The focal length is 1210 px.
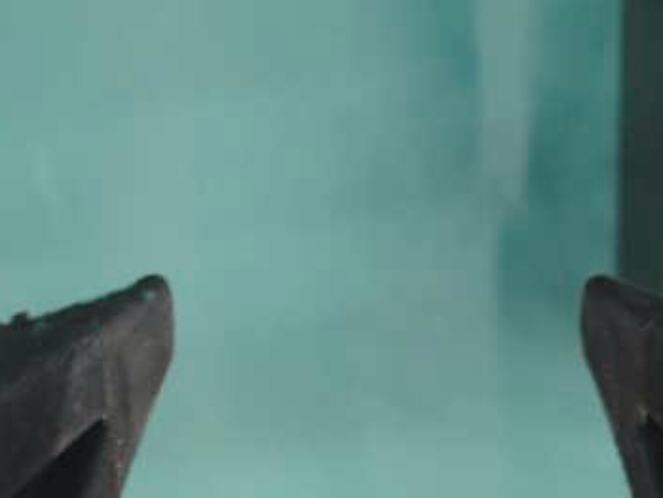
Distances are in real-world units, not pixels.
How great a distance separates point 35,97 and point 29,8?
0.026 m

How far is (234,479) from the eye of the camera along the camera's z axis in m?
0.418

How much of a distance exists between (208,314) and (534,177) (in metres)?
0.112

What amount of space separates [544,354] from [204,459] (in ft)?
0.397

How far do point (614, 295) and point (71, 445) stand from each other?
0.068m

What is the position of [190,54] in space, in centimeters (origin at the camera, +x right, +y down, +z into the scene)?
(-4.0, -5.6, 34.7)

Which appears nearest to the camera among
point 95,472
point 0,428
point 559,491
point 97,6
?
point 0,428

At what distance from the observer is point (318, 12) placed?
0.346 meters

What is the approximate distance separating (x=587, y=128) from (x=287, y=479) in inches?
6.23

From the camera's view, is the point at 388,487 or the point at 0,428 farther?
the point at 388,487

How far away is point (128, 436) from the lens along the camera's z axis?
0.524 ft

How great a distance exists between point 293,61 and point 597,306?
0.691 feet

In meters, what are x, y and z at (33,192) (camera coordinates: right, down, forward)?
(-0.088, -0.017, 0.361)

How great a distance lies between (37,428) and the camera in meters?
0.125

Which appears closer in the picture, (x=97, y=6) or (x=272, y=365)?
(x=97, y=6)

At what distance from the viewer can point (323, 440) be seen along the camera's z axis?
0.415 m

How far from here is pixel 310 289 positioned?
0.387 meters

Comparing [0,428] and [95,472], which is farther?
[95,472]

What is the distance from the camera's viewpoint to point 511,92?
364 millimetres

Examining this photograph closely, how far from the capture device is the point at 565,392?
1.373 feet

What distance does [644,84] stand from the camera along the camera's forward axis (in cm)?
34.4

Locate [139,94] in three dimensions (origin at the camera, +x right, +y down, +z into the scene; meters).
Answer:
(-0.055, -0.045, 0.351)

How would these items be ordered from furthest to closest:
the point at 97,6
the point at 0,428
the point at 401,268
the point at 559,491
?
1. the point at 559,491
2. the point at 401,268
3. the point at 97,6
4. the point at 0,428
